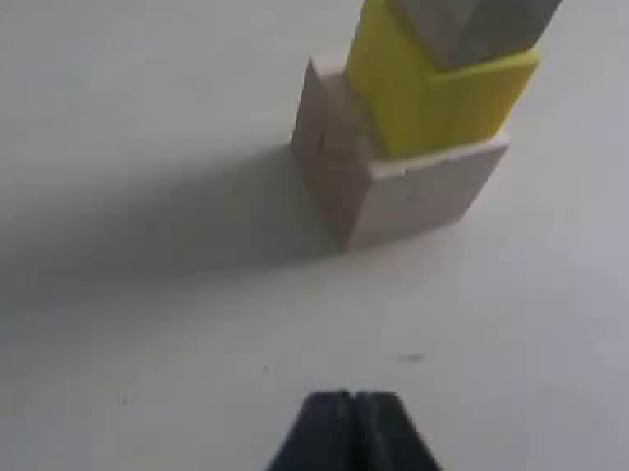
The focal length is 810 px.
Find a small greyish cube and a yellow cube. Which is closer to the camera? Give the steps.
Small greyish cube: at (470, 20), depth ~ 31.6 cm
Yellow cube: at (426, 109), depth ~ 36.0 cm
Depths: 31.6 < 36.0
Closer to the camera: small greyish cube
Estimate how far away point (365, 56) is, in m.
0.385
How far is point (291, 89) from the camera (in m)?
0.500
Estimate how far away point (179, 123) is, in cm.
47.1
